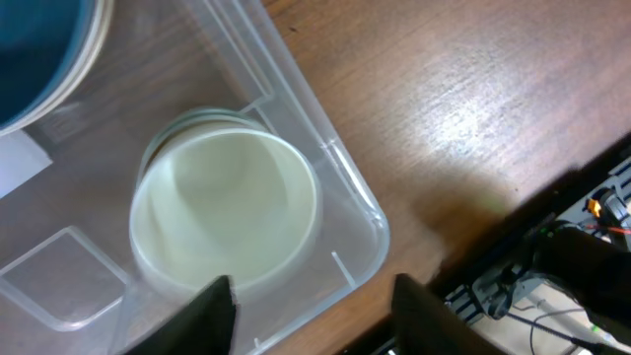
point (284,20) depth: 9.5 inches.
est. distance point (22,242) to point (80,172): 2.8 inches.
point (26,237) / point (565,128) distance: 19.9 inches.
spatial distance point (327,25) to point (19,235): 11.2 inches.
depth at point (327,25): 9.9 inches.
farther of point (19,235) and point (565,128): Point (565,128).
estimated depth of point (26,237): 9.4 inches.
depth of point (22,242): 9.5 inches.
